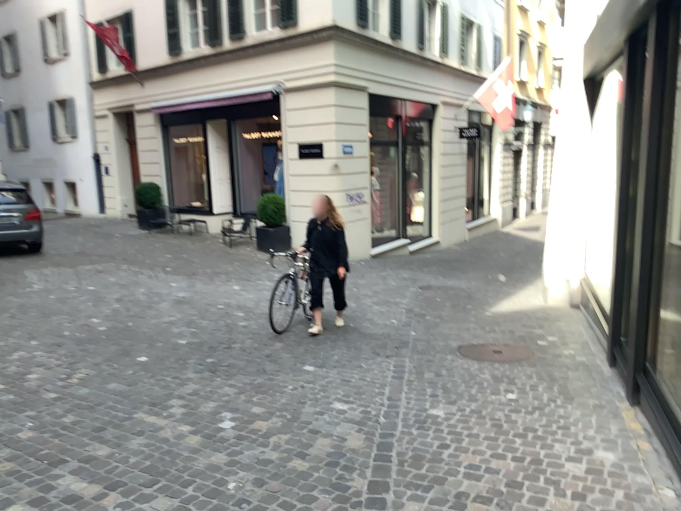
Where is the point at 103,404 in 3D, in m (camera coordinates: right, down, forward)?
(-1.62, 1.04, 3.95)

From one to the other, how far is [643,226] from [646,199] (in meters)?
0.18

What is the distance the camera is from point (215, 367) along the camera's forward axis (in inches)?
193

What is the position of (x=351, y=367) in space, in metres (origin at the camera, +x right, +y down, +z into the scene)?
(0.15, 0.99, 5.00)

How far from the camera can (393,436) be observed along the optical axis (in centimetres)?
353

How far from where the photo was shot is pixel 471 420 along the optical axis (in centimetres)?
372

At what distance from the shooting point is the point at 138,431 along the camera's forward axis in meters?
3.52

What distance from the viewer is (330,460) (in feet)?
10.5

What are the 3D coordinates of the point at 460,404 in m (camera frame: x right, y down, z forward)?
(0.90, 1.06, 4.02)

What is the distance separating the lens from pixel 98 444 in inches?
130

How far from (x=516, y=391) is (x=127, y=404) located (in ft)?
9.28

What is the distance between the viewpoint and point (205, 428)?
11.8ft

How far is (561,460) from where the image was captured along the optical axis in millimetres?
3076

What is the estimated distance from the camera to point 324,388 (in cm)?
443

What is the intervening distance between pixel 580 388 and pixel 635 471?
4.24ft
